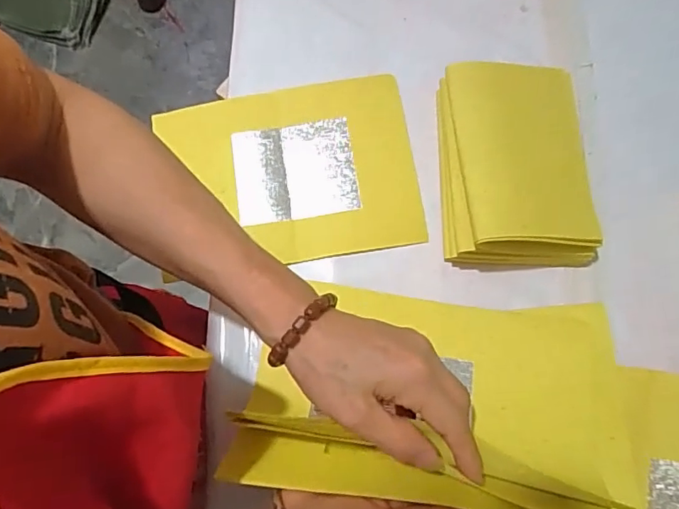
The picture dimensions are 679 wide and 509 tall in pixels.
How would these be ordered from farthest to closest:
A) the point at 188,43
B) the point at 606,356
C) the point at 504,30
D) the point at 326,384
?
the point at 188,43 → the point at 504,30 → the point at 606,356 → the point at 326,384

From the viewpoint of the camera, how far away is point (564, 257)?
43.3 centimetres

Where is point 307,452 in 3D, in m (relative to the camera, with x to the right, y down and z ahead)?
(-0.020, 0.124, 0.330)

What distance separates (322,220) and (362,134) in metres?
0.091

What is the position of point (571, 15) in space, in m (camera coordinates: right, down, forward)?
(0.229, -0.235, 0.517)

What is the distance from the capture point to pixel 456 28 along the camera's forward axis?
20.27 inches

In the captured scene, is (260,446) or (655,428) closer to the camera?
(260,446)

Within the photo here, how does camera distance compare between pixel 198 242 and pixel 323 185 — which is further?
pixel 323 185

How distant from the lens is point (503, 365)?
368 mm

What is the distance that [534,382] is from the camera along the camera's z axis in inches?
14.31

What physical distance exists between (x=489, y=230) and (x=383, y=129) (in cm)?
14.9

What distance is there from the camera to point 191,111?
491mm

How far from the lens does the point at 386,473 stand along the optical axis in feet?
1.016

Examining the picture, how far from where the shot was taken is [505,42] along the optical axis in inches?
20.18

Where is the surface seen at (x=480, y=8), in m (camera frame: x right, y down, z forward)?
(0.138, -0.241, 0.514)

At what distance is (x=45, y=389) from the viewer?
17.5cm

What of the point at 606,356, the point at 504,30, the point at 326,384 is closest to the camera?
the point at 326,384

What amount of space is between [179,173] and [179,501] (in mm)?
177

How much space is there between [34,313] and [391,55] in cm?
42.8

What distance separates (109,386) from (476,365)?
0.252m

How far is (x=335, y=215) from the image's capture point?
45.7 cm

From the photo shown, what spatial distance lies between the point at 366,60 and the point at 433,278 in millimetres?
232

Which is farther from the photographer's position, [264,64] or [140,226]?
[264,64]
